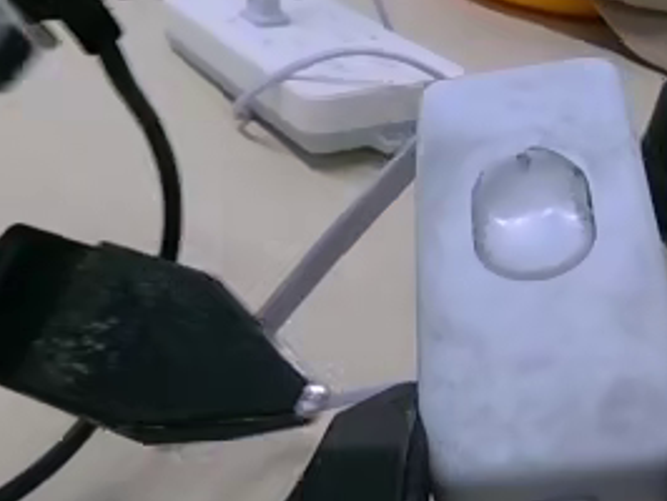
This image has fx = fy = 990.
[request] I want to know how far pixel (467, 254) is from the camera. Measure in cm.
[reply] About 10 centimeters
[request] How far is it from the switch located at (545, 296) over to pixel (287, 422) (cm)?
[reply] About 6 centimeters
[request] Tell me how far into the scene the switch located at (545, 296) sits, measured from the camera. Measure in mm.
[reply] About 92 millimeters
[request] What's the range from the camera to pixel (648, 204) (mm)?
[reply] About 101 millimeters
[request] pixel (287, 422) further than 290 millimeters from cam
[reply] No
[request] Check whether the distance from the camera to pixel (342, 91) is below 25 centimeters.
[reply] No
